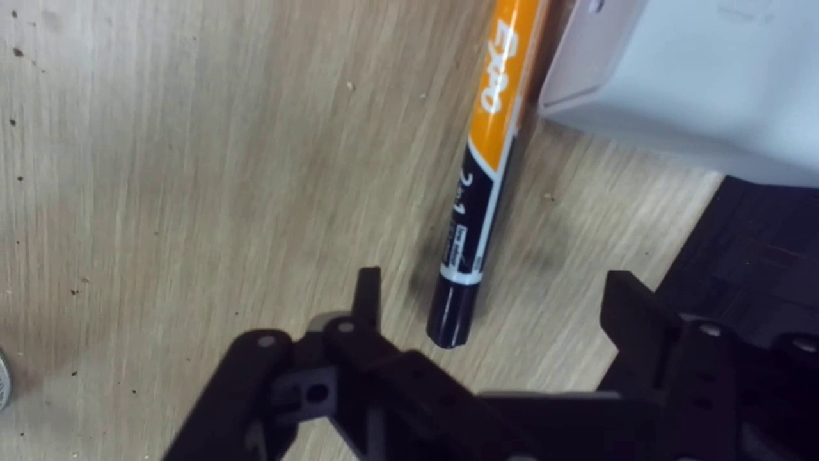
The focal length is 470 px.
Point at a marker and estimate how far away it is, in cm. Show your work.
Location: (477, 199)
Endpoints: (461, 167), (505, 176)
Size in pixels = sqrt((505 - 461)^2 + (176 - 167)^2) = 45 px
Actual size ≈ 1.4 cm
Depth = focal length * actual size / size in pixels = 470 * 1.4 / 45 = 14.6 cm
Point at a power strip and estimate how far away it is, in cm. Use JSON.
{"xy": [691, 83], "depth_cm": 9.8}
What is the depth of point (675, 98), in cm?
10.0
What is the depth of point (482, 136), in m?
0.144
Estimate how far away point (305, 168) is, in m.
0.170
